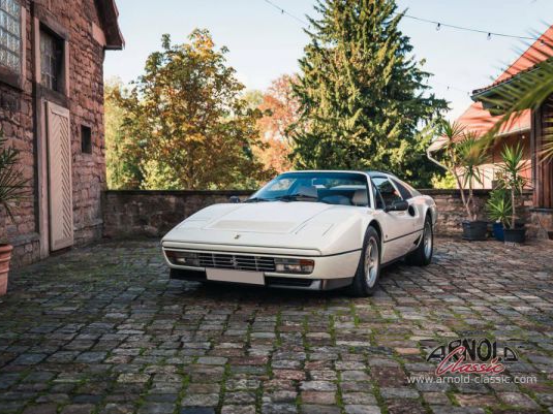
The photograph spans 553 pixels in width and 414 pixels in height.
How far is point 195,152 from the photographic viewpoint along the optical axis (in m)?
22.6

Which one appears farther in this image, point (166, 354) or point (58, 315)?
point (58, 315)

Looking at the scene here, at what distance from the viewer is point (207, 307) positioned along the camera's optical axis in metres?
4.87

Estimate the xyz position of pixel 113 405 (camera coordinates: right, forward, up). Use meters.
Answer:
(-0.79, 2.65, -0.96)

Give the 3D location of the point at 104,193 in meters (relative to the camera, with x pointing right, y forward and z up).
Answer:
(-3.70, 11.83, 0.29)

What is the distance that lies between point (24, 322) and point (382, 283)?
3.65 metres

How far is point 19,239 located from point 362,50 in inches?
588

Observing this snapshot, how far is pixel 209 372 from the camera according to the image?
3.14 metres

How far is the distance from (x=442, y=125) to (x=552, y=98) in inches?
351

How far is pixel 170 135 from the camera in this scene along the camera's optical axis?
2271cm

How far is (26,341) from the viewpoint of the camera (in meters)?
3.80

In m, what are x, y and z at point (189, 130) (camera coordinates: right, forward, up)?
(-3.47, 21.95, 3.05)

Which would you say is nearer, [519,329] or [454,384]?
[454,384]

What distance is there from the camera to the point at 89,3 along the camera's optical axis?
36.9 feet

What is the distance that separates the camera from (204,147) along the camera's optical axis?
22315mm

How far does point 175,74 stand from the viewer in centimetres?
2144

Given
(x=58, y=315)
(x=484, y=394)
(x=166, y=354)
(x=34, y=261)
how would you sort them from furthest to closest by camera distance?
1. (x=34, y=261)
2. (x=58, y=315)
3. (x=166, y=354)
4. (x=484, y=394)

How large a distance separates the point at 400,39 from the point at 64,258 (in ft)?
51.0

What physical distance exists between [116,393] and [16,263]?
537 centimetres

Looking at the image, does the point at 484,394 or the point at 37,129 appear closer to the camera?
the point at 484,394

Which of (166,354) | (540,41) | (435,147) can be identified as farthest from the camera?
(435,147)

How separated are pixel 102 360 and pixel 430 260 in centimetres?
544

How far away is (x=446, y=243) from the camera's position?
10.6 m
